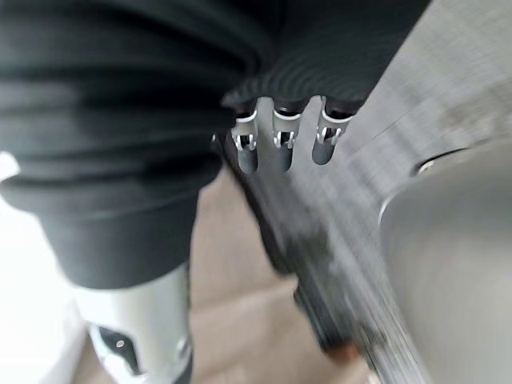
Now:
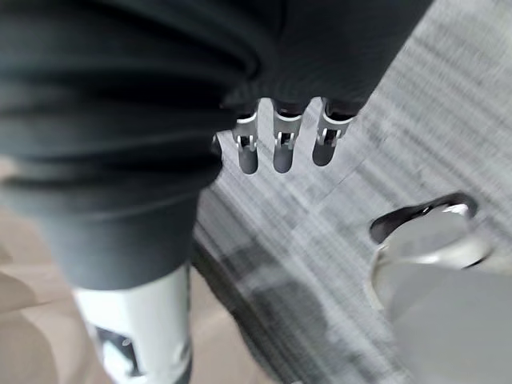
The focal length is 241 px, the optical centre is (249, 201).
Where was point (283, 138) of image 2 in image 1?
on the gripper
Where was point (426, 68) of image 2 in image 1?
[458, 39]
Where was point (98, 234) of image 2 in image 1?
on the gripper
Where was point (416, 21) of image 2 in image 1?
on the gripper
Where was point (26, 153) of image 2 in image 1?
on the gripper
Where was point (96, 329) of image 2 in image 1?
on the gripper
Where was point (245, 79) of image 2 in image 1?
on the gripper
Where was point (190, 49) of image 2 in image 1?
on the gripper
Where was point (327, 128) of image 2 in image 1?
on the gripper
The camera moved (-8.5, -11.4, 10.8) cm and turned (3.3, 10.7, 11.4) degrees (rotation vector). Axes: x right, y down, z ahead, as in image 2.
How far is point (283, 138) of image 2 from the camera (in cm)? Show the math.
Match in image 1: it moves with the camera, so can't triangulate
Estimated depth ≈ 17.1 cm
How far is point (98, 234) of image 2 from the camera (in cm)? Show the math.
Match in image 1: it moves with the camera, so can't triangulate
Estimated depth ≈ 5.5 cm
